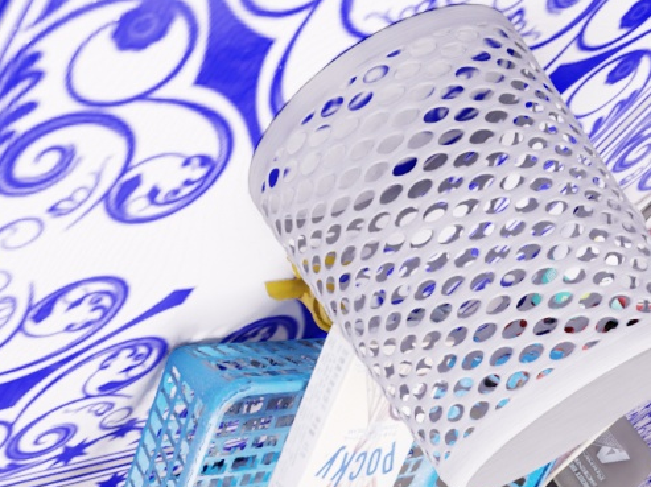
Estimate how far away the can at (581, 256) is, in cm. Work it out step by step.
Edge pixels: (519, 253), (650, 253)
Physical size parallel to the image plane ≈ 10.6 cm
Size in pixels = 650 − 519 = 131 px
Focal length ≈ 1210 px
Distance from the camera = focal length × physical size / size in pixels = 1210 × 10.6 / 131 = 97.9 cm
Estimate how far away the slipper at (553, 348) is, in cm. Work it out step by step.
Edge pixels: (492, 365), (600, 295)
Physical size parallel to the image plane ≈ 11.1 cm
Size in pixels = √((600 − 492)² + (365 − 295)²) = 129 px
Distance from the camera = focal length × physical size / size in pixels = 1210 × 11.1 / 129 = 104.1 cm
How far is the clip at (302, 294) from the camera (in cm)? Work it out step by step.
Edge pixels: (294, 268), (332, 326)
Physical size parallel to the image plane ≈ 4.1 cm
Size in pixels = √((332 − 294)² + (326 − 268)²) = 69 px
Distance from the camera = focal length × physical size / size in pixels = 1210 × 4.1 / 69 = 71.9 cm
